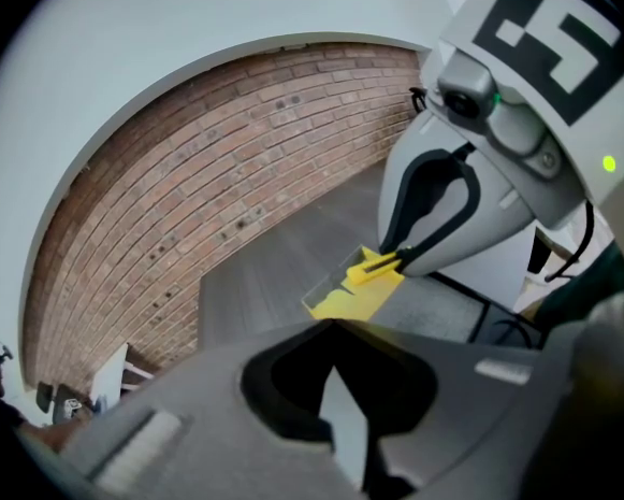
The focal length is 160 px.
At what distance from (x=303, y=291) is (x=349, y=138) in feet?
2.399

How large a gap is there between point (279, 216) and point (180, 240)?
0.429 m

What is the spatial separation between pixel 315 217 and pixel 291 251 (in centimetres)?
17.7

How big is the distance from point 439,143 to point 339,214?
1.684ft

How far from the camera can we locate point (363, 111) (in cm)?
63.0

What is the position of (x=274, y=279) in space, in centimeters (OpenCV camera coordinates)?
(-11.2, 8.7, 47.8)

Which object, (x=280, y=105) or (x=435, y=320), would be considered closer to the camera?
(x=435, y=320)

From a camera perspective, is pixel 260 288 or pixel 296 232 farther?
pixel 296 232

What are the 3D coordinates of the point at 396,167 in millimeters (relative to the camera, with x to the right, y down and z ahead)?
(62, -61, 102)

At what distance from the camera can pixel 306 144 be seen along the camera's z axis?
2.008 feet

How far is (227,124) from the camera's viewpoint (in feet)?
1.480

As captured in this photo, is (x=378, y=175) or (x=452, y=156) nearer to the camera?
(x=452, y=156)

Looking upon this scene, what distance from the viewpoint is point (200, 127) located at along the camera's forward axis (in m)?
0.416

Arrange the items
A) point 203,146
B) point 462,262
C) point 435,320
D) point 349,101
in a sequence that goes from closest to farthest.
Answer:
point 435,320, point 462,262, point 203,146, point 349,101

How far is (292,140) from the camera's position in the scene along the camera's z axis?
22.82 inches

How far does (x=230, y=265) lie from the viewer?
24.84 inches

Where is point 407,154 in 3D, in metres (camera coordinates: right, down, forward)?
(0.066, -0.067, 0.091)

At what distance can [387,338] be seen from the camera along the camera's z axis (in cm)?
6.6

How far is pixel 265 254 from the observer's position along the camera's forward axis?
58.7cm

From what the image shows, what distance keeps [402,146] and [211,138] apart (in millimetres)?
638

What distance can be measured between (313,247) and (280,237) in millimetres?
177

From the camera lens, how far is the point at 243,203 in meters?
0.617

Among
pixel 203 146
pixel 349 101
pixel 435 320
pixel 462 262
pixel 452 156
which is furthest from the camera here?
pixel 349 101
